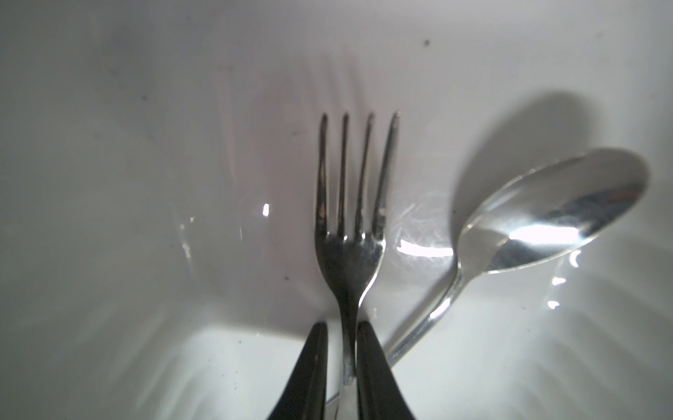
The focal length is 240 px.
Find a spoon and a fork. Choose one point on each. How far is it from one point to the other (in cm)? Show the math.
Spoon: pixel (552, 209), depth ≈ 6.2 cm
Fork: pixel (349, 256), depth ≈ 7.6 cm
Difference across the image ≈ 5.5 cm
Depth difference = 7.6 - 6.2 = 1.4 cm
Straight-line distance = √(difference across the image² + depth difference²) = √(5.5² + 1.4²) = 5.7 cm
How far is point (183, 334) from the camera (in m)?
0.083
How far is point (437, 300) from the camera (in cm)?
8.8
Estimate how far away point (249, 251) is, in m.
0.077
